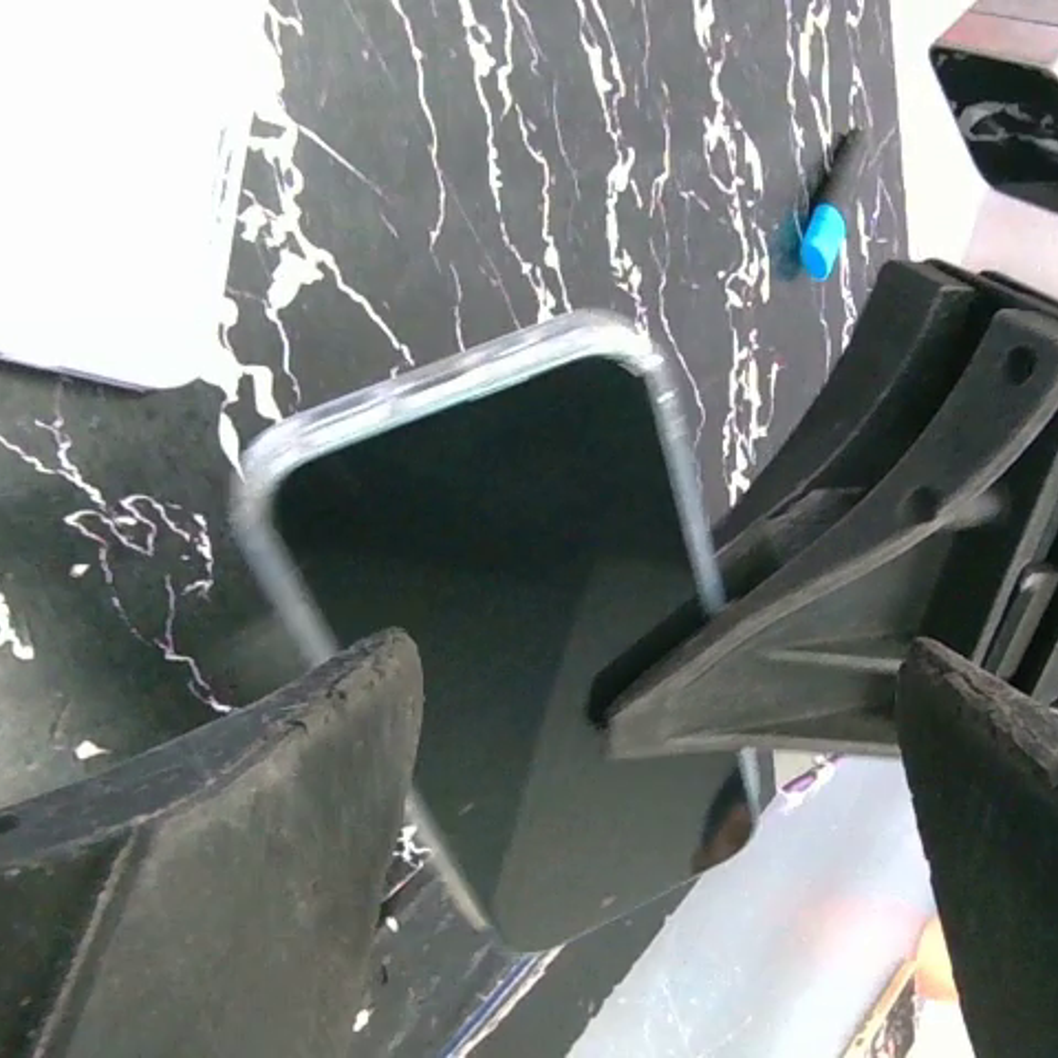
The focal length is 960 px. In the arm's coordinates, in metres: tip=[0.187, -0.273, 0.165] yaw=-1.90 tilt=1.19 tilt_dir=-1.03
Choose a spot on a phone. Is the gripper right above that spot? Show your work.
Phone: at (470, 512)
Spot straight below the gripper: (445, 623)
Offset right in the image ≈ -0.003 m
Offset up in the image ≈ 0.020 m
Image right, in the arm's axes = (cos(yaw), sin(yaw)) = (cos(-1.90), sin(-1.90)) = (-0.323, -0.946)
Image up, in the arm's axes = (-sin(yaw), cos(yaw)) = (0.946, -0.323)
Move = offset right × image right + offset up × image up = -0.003 × (-0.323, -0.946) + 0.020 × (0.946, -0.323) = (0.020, -0.004) m
Target = tip + move = (0.187, -0.273) + (0.020, -0.004) = (0.207, -0.277) m
Length of the move = √(0.020² + (-0.004)²) = 0.02040 m
Lined up (within 0.02 m)? 0.02040 ≥ 0.02, so no
